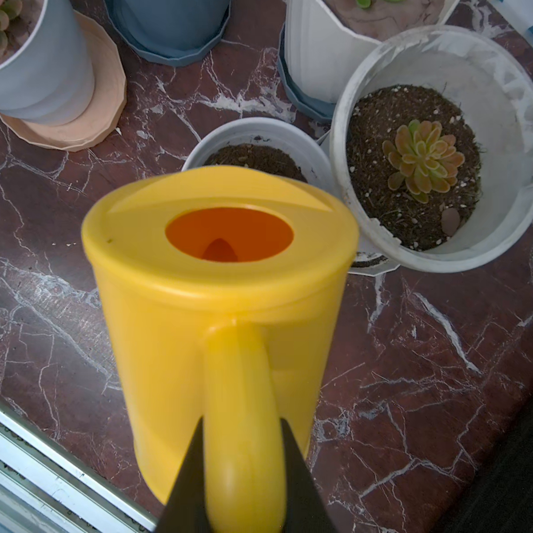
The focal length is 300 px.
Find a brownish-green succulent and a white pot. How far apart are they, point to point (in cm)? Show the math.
Brownish-green succulent: pixel (424, 158), depth ≈ 23.9 cm
White pot: pixel (445, 58), depth ≈ 23.2 cm
Offset in the image plane ≈ 7.1 cm
Depth offset = 23.9 - 23.2 = 0.7 cm
Distance = sqrt(offset in the image plane^2 + depth offset^2) = sqrt(7.1^2 + 0.7^2) = 7.1 cm
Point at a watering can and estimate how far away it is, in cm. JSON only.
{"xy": [217, 365], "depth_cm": 6.7}
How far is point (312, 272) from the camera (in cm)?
7.9
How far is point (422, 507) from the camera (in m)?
0.372
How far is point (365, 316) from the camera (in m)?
0.363
